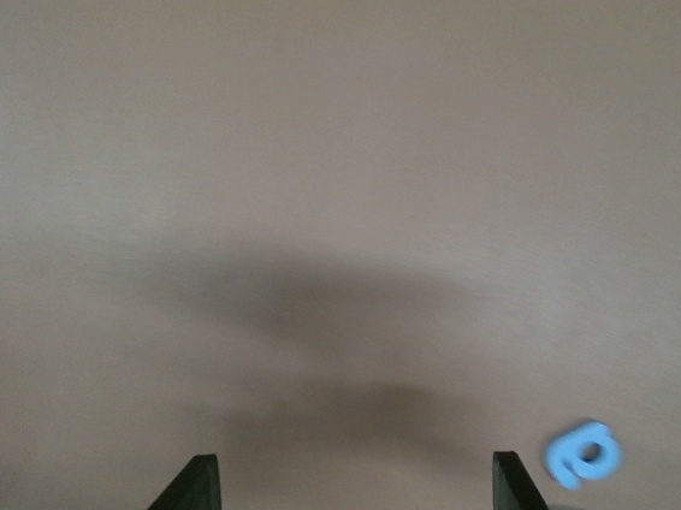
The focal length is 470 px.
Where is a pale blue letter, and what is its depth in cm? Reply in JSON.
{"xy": [581, 454], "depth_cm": 22.6}
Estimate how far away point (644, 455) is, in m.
0.225
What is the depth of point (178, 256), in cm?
24.9
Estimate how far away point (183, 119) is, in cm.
25.1
